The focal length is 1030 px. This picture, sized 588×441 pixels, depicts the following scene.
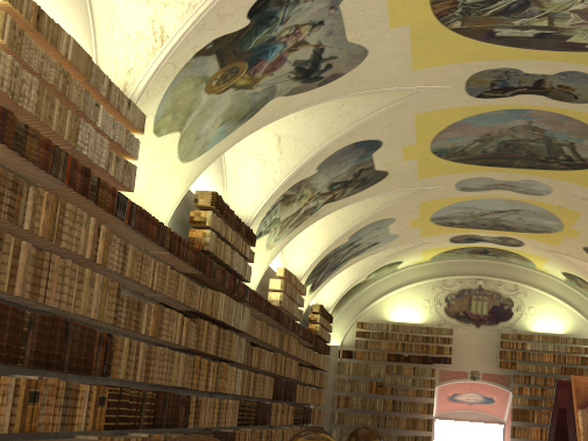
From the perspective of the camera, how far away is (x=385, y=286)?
37.1 m

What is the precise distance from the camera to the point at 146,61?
12171mm

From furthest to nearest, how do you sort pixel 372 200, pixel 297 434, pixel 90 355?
pixel 372 200, pixel 297 434, pixel 90 355

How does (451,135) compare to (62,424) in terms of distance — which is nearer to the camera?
(62,424)

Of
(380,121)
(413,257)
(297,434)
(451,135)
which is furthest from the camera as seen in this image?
(413,257)

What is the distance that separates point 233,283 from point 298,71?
4448 mm

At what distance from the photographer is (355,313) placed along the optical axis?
37033 millimetres

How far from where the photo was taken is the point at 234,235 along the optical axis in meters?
17.6

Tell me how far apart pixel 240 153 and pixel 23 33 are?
10.8 metres

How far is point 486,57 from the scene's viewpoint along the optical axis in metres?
16.4

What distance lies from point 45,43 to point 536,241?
24.6 metres

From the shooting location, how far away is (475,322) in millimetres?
36407

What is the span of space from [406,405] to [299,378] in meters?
9.04

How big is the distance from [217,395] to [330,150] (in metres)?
5.12

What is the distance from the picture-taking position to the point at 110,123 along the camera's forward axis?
1096 centimetres

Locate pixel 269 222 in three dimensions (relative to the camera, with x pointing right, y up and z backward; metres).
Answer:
(-0.48, -0.04, -21.07)

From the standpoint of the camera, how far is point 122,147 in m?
11.4

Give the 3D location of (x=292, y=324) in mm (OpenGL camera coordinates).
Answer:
(-12, -2549, -25576)

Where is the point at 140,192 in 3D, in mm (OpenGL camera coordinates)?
(-2027, 374, -13934)

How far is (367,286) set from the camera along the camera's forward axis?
3711 centimetres

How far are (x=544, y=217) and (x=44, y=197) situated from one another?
2084cm

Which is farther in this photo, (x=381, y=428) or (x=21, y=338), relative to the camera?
(x=381, y=428)

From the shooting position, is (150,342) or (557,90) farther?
(557,90)
